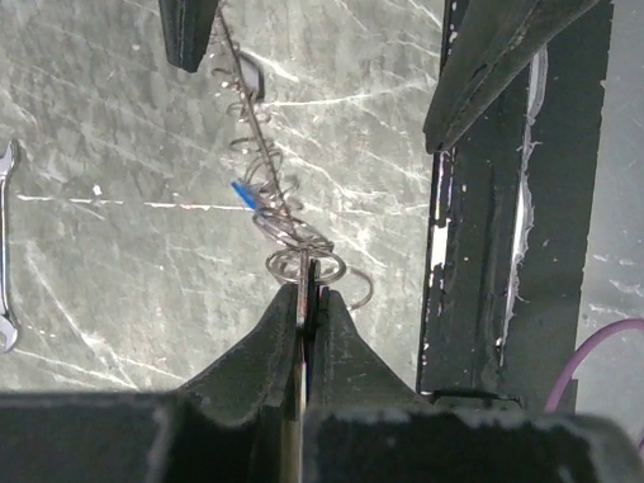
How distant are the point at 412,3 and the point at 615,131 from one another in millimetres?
176

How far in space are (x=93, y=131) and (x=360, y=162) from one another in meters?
0.203

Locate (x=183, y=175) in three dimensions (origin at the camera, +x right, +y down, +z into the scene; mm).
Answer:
(-105, -50, 418)

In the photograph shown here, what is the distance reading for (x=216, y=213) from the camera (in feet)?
1.386

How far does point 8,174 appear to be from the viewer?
0.420 m

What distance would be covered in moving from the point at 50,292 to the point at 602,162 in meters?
0.438

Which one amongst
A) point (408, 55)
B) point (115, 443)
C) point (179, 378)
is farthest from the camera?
point (179, 378)

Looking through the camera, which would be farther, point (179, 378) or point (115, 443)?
point (179, 378)

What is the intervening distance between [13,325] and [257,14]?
31.0 cm

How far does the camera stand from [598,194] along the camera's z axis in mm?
403

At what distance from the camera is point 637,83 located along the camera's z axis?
0.388 m

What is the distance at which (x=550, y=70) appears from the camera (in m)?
0.388

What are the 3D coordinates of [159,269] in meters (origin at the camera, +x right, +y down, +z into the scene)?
(-0.127, 0.022, 0.433)

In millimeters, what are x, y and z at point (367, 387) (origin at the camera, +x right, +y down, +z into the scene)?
(7, 22, 81)

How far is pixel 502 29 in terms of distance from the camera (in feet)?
0.332

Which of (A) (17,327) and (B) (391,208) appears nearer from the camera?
(B) (391,208)

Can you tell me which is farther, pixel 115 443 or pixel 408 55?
pixel 408 55

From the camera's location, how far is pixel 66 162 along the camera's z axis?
42.0cm

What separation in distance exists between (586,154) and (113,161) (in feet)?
1.164

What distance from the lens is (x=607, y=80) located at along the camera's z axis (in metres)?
0.388

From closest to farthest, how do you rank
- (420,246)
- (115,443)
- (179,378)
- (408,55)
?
(115,443) < (408,55) < (420,246) < (179,378)

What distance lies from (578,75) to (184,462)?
42.4 centimetres

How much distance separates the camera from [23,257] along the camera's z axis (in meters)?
0.436
